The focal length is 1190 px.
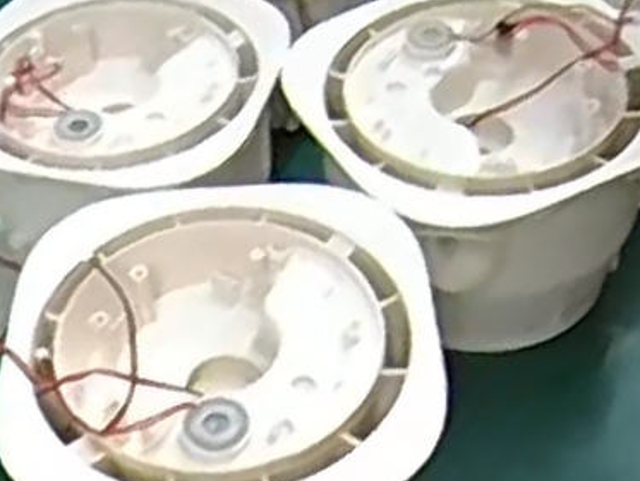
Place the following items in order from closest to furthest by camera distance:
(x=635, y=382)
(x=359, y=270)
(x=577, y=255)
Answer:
(x=359, y=270) → (x=577, y=255) → (x=635, y=382)

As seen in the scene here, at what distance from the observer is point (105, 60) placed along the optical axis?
54.6 cm

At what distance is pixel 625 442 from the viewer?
48.6 centimetres

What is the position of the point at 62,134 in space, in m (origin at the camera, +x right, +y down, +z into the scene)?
(-0.104, -0.043, 0.470)

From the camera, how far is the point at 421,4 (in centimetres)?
52.1

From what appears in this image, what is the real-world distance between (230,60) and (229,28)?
0.025m

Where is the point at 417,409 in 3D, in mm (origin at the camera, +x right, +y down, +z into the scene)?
(28, 50, 361)

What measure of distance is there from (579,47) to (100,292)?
0.228 meters

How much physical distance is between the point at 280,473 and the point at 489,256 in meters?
0.123

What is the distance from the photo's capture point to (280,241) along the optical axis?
16.61 inches

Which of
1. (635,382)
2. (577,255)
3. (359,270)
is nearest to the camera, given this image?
(359,270)

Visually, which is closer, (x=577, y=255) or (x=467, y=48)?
(x=577, y=255)

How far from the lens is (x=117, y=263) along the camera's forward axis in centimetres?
42.2

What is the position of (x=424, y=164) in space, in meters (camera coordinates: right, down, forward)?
(0.039, -0.029, 0.450)

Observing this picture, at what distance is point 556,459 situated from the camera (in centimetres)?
47.0

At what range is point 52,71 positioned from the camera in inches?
20.43

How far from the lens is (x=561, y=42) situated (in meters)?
0.505

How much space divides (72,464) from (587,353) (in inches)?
9.47

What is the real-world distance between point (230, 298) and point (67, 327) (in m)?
0.062

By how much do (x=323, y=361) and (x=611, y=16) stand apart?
8.36 inches

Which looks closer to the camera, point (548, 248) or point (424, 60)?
point (548, 248)

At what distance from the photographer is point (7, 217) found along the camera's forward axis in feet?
1.618

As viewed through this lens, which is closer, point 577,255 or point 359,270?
point 359,270
